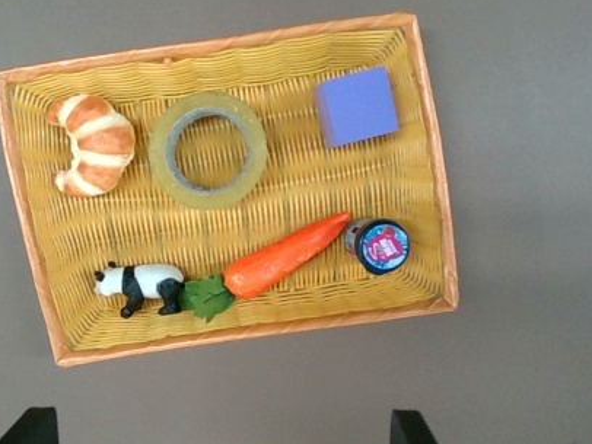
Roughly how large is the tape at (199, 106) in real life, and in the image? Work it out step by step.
True size ≈ 11.0 cm
Opposite edges: (149, 150), (266, 150)
Size in the image = 266 - 149 = 117 px
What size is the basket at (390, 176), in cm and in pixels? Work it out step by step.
True size ≈ 39.9 cm
Opposite edges: (21, 220), (443, 158)
Size in the image = sqrt((443 - 21)^2 + (220 - 158)^2) = 427 px
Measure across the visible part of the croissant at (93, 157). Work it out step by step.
True size ≈ 9.6 cm
Opposite edges: (85, 95), (99, 195)
Size in the image = sqrt((99 - 85)^2 + (195 - 95)^2) = 101 px
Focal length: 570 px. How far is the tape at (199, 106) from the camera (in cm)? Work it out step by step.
Depth = focal length * true size / size in the image = 570 * 11.0 / 117 = 53.6 cm
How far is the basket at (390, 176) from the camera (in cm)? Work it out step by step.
Depth = focal length * true size / size in the image = 570 * 39.9 / 427 = 53.3 cm
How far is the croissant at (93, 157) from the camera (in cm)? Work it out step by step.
Depth = focal length * true size / size in the image = 570 * 9.6 / 101 = 54.2 cm
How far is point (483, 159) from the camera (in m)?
0.59
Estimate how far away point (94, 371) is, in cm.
61.1
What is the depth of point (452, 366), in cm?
61.6
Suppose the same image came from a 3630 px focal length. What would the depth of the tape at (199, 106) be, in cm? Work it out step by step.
Depth = focal length * true size / size in the image = 3630 * 11.0 / 117 = 341.3 cm
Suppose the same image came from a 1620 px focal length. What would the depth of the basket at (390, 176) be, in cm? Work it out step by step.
Depth = focal length * true size / size in the image = 1620 * 39.9 / 427 = 151.4 cm
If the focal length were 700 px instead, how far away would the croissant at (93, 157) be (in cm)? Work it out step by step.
Depth = focal length * true size / size in the image = 700 * 9.6 / 101 = 66.5 cm
